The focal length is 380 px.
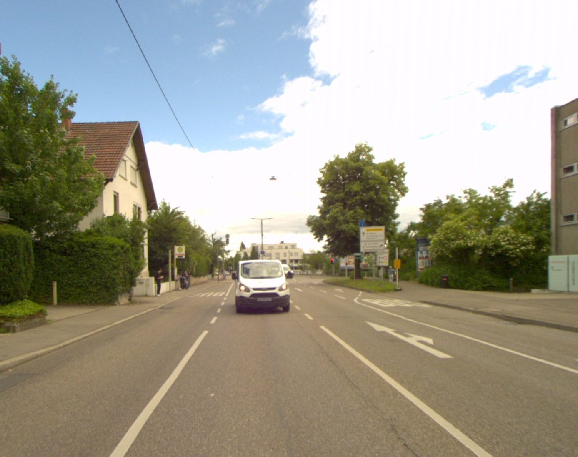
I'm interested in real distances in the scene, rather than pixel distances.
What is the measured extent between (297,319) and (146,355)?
6987 millimetres

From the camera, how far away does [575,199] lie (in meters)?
27.3

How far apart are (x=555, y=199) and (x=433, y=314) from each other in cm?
1775

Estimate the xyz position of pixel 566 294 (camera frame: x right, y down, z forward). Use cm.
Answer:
(1337, 333, 1988)

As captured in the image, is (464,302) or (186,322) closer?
(186,322)

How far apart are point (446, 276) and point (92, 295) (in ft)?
74.8

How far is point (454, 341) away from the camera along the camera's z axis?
9.82m

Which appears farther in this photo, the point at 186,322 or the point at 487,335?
the point at 186,322

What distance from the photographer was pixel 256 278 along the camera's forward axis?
52.3 ft

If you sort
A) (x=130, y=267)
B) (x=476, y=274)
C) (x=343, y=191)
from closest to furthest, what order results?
1. (x=130, y=267)
2. (x=476, y=274)
3. (x=343, y=191)

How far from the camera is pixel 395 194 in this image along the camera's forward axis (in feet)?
132

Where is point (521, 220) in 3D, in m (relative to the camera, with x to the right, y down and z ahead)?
(17.17, -0.40, 30.85)

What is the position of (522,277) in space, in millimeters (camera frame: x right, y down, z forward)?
(17382, 3875, 30586)

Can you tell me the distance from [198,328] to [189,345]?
257 centimetres

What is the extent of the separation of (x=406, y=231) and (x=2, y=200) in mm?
41045

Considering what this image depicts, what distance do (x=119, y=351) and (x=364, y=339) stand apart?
6047 millimetres

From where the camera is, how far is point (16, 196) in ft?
47.5

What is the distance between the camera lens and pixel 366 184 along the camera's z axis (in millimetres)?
40441

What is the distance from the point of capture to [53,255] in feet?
53.3

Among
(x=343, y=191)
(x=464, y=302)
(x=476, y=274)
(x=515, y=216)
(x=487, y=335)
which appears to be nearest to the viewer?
(x=487, y=335)

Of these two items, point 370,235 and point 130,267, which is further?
point 370,235

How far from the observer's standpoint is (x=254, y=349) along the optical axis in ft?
26.4

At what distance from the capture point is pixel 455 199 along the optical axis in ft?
136
